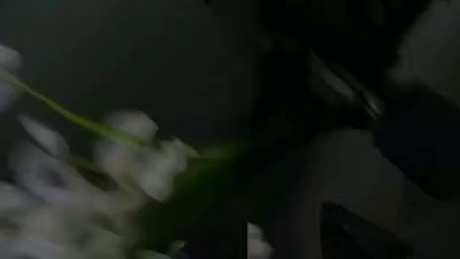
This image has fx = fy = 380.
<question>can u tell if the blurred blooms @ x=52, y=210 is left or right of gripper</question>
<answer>Aligning the TCP with the blurred blooms @ x=52, y=210 requires a shift to the left.</answer>
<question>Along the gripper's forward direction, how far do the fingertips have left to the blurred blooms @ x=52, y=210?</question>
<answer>Looking down the gripper's axis, the fingertips are behind the blurred blooms @ x=52, y=210 by 0.183 m.</answer>
